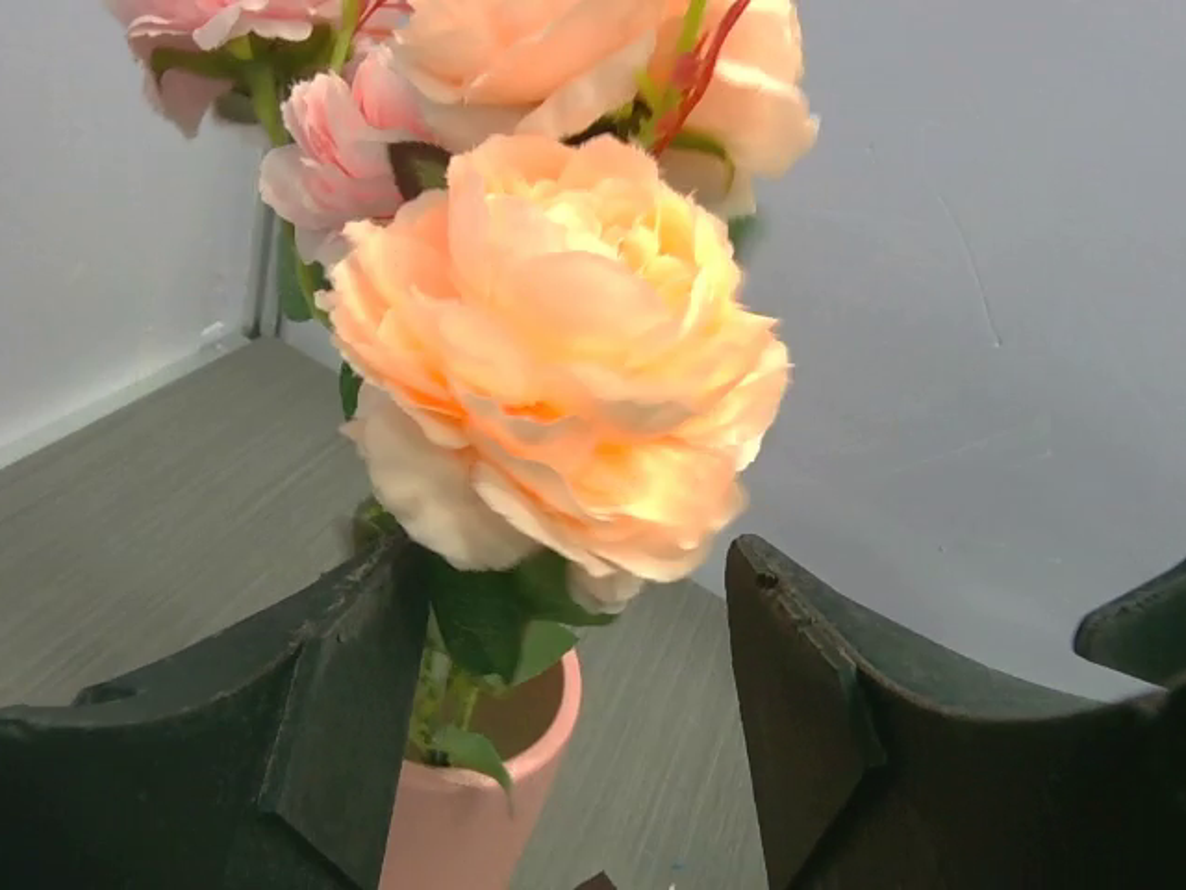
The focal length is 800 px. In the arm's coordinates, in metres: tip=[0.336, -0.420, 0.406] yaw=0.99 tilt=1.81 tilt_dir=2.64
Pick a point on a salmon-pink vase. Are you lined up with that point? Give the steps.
Salmon-pink vase: pixel (458, 833)
Going straight down, the gripper lands at: (574, 546)
Offset right in the image ≈ 0.006 m, ignoring height (the point only appears left of the landing spot because of the viewpoint)
Offset up in the image ≈ 0.013 m, ignoring height (the point only appears below the landing spot because of the viewpoint)
Image right, in the arm's axes = (cos(yaw), sin(yaw)) = (cos(0.99), sin(0.99)) = (0.549, 0.836)
Image up, in the arm's axes = (-sin(yaw), cos(yaw)) = (-0.836, 0.549)
Move = offset right × image right + offset up × image up = 0.006 × (0.549, 0.836) + 0.013 × (-0.836, 0.549) = (-0.008, 0.012) m
Target = tip + move = (0.336, -0.420) + (-0.008, 0.012) = (0.328, -0.408) m
Length of the move = √((-0.008)² + 0.012²) = 0.014 m
Lined up (within 0.02 m)? 0.014 < 0.02, so yes
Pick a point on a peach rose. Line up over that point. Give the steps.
Peach rose: pixel (551, 342)
Going straight down, the gripper lands at: (574, 546)
Offset right in the image ≈ -0.018 m
Offset up in the image ≈ -0.019 m, ignoring height (the point only appears above the landing spot because of the viewpoint)
Image right, in the arm's axes = (cos(yaw), sin(yaw)) = (cos(0.99), sin(0.99)) = (0.549, 0.836)
Image up, in the arm's axes = (-sin(yaw), cos(yaw)) = (-0.836, 0.549)
Move = offset right × image right + offset up × image up = -0.018 × (0.549, 0.836) + (-0.019) × (-0.836, 0.549) = (0.006, -0.025) m
Target = tip + move = (0.336, -0.420) + (0.006, -0.025) = (0.342, -0.445) m
Length of the move = √(0.006² + (-0.025)²) = 0.026 m
Lined up to begin with (within 0.02 m)? 0.026 ≥ 0.02, so no
